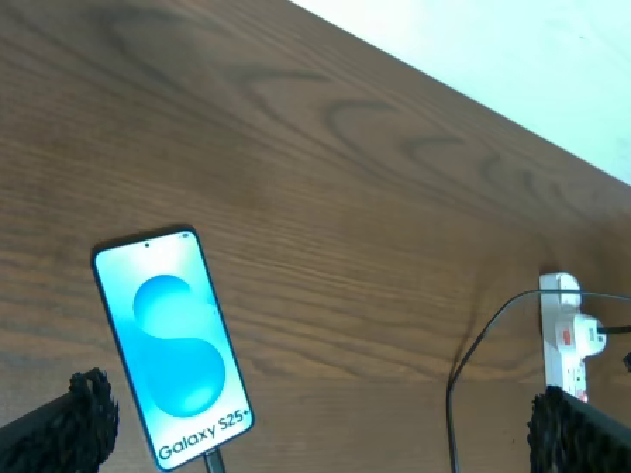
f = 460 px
the phone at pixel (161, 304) left-right relation to gripper: left
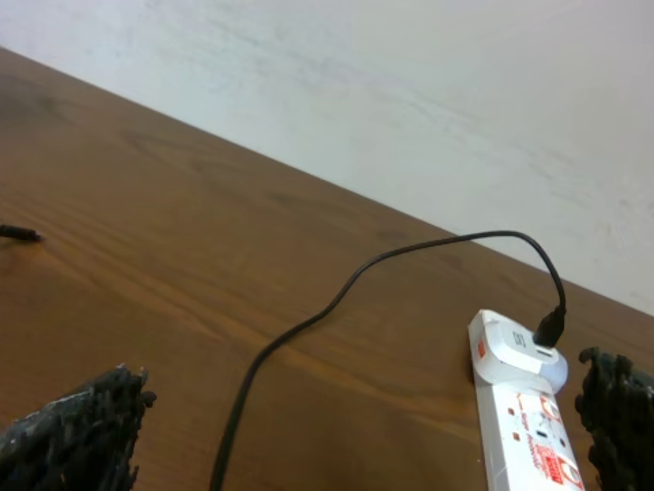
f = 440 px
the white adapter left-right relation to gripper: right
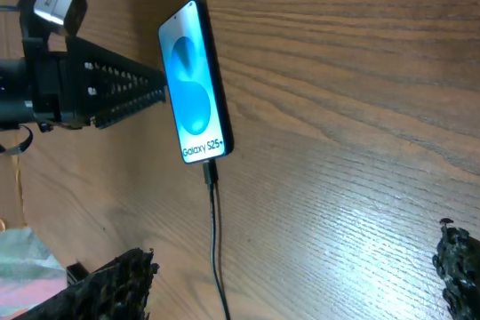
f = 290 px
the phone left-right relation to gripper: left
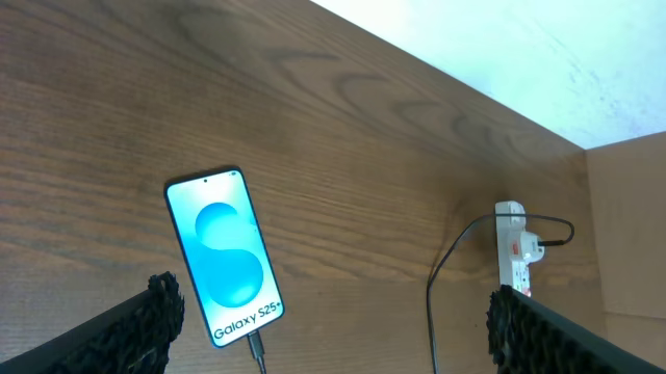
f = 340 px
the phone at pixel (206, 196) left-right relation to gripper: left
